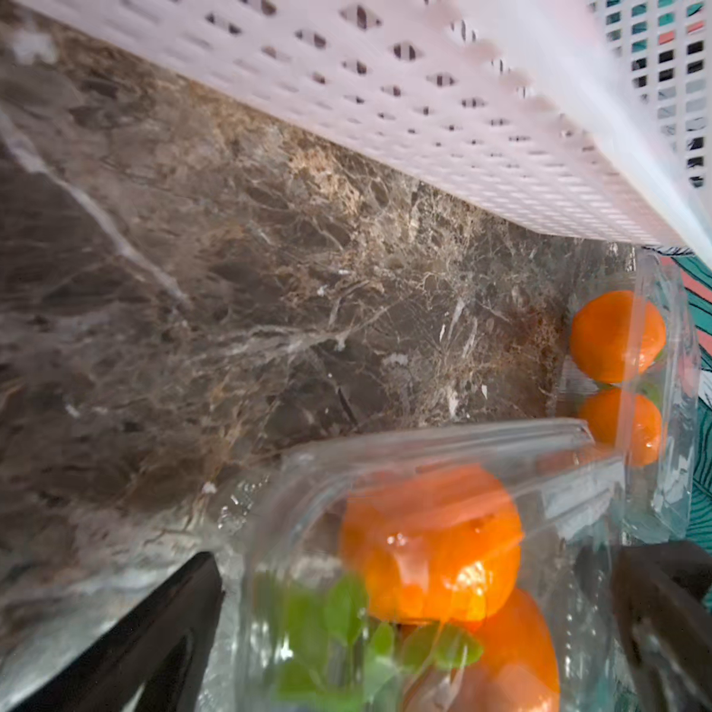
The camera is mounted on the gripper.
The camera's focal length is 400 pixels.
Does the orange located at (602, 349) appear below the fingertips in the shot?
no
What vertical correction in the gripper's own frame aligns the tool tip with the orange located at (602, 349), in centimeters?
down 4.1 centimeters
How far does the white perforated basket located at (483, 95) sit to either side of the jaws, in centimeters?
right 1.6 centimeters
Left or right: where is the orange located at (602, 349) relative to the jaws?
right
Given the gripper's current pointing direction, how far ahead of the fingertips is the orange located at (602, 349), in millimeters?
186 millimeters
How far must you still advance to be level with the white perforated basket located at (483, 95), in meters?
0.041 meters
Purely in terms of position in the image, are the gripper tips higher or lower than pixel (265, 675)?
higher
